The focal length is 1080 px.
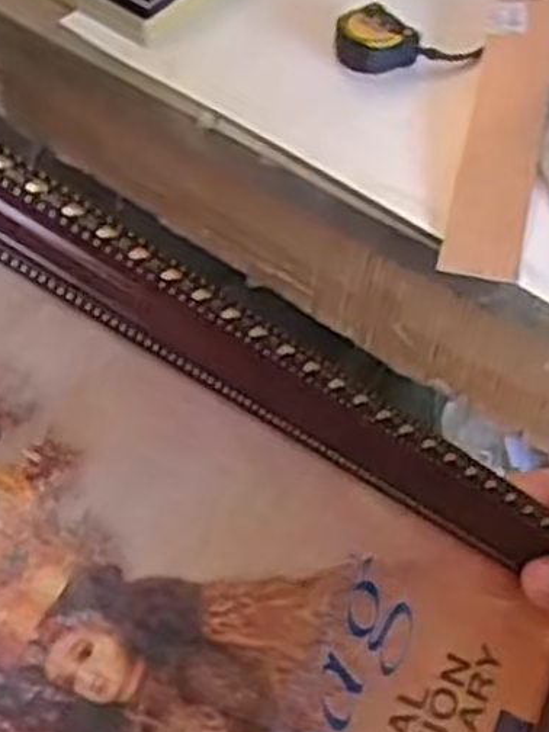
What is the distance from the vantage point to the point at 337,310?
42.22 inches

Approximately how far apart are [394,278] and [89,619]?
0.70m

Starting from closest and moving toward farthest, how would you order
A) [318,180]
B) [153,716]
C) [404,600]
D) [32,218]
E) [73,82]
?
[32,218]
[153,716]
[404,600]
[318,180]
[73,82]

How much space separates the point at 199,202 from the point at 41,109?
0.24m

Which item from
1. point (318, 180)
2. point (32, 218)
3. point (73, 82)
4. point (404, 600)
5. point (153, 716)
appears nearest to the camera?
point (32, 218)

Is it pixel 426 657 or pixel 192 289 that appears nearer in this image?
pixel 192 289

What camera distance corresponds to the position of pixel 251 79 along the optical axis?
0.97 m

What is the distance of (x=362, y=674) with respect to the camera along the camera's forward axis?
14.58 inches

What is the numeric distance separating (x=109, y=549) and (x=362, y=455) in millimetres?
90

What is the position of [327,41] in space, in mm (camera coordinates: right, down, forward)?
(51, -306, 1018)

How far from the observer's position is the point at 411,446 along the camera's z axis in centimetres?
36.5

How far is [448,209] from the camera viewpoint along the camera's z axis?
0.89 meters

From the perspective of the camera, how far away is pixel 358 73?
1002 millimetres

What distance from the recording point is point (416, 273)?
95.1cm

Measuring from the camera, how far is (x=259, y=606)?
0.35m

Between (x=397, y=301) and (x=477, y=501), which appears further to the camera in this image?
(x=397, y=301)

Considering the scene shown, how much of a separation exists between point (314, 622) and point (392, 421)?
72mm

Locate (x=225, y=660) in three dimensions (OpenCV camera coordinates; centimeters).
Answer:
(-1.5, 9.2, 34.0)

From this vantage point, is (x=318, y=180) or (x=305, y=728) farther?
(x=318, y=180)

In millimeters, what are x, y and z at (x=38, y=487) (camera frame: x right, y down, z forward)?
(-65, 34, 305)

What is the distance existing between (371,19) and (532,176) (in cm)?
22.3

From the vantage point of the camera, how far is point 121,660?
0.32m

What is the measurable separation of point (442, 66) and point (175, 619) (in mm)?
797
